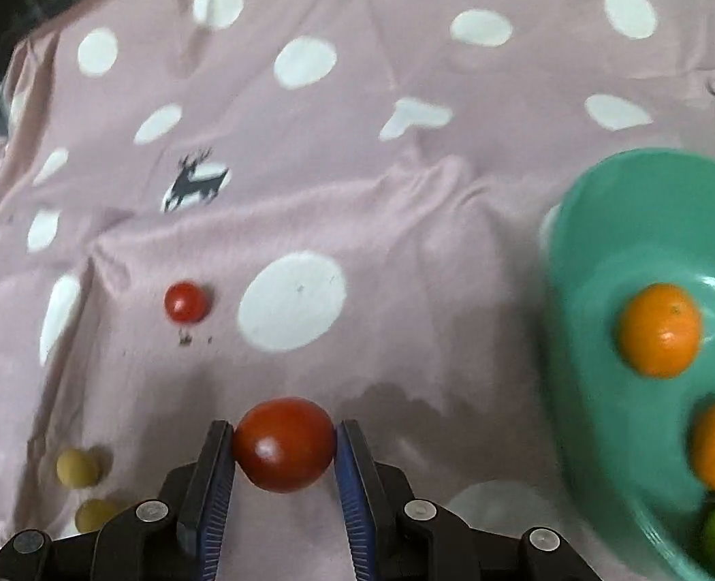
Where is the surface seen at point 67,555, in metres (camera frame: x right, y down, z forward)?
(-0.051, 0.049, 0.051)

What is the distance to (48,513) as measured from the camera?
167mm

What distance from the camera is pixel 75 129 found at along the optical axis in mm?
469

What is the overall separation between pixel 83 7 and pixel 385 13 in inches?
16.18

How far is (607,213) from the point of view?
0.173 metres

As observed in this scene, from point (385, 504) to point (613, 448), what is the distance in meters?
0.135

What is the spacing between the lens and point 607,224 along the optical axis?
17.6cm

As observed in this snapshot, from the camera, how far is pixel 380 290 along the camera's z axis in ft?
0.768

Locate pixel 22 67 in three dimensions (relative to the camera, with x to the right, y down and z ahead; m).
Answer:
(-0.459, -0.345, 0.398)

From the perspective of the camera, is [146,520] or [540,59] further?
[540,59]

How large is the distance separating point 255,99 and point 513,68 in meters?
0.261

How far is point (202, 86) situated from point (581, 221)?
0.447 m

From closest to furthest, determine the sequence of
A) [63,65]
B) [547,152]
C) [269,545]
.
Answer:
[269,545]
[547,152]
[63,65]

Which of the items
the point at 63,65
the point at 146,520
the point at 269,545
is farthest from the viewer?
the point at 63,65

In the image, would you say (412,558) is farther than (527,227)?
No

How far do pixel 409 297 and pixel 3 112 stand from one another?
1.235 metres

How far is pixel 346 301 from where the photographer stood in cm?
23.6

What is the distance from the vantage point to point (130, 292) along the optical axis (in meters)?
0.272

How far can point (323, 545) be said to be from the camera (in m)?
0.156

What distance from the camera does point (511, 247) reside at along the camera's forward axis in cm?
20.3

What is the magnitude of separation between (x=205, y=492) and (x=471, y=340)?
13.5 centimetres

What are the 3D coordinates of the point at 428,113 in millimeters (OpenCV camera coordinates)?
(59, -137, 304)

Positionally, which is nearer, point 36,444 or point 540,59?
point 36,444
